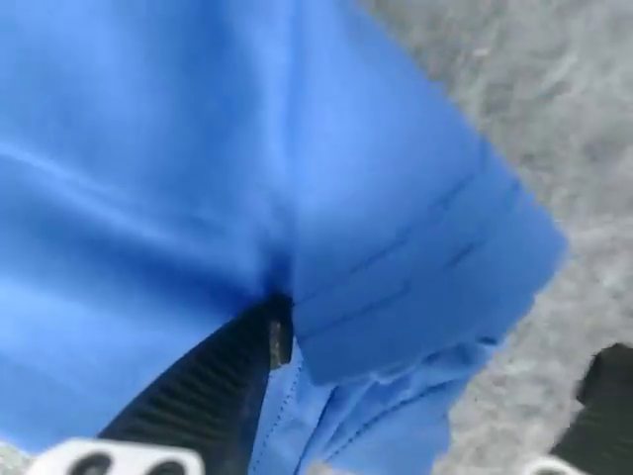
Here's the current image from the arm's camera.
**Question:** Work out how far the surface at (550, 127) is from the camera's viewpoint. Use inches. Roughly is fine. Say it as you would aloud.
**Answer:** Four inches

**Question:** I want to know how far the surface at (496, 71) is from the camera. Use inches. Roughly is fine. Say it as you would aloud.
**Answer:** Three inches

**Question:** Estimate the distance between the camera and the surface at (569, 168). Use inches. Roughly is fine. Say it as you would aloud.
**Answer:** Four inches

**Question:** How far back from the lens is the surface at (543, 218)? Use inches. Roughly is fine. Say it as you would aloud.
**Answer:** Four inches

**Question:** Can you tell if the surface at (563, 77) is more than 8 inches away from the camera?
**Answer:** No

**Question:** Give me the range from the camera to the surface at (581, 192). Use inches. Roughly is fine. Say it as you would aloud.
**Answer:** Four inches

